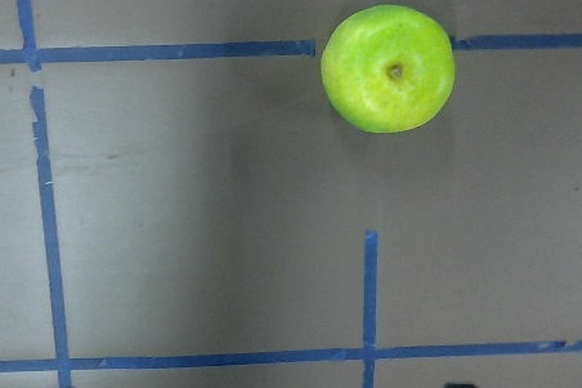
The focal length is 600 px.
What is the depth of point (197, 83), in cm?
42.0
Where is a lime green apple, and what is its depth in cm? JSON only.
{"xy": [388, 65], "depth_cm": 35.6}
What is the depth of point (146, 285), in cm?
45.4
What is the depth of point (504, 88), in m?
0.424
